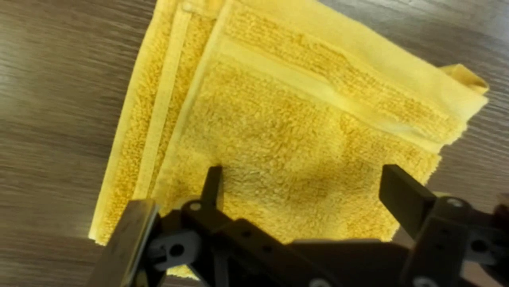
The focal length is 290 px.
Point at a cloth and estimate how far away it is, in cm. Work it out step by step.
Location: (278, 119)
Opposite edges: (118, 122), (467, 122)
Apparent span = 467 - 118 = 349 px
Physical span ≈ 19.1 cm
Depth = focal length * physical span / apparent span = 290 * 19.1 / 349 = 15.9 cm
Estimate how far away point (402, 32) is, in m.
0.160
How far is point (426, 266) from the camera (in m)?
0.075
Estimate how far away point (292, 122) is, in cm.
15.6
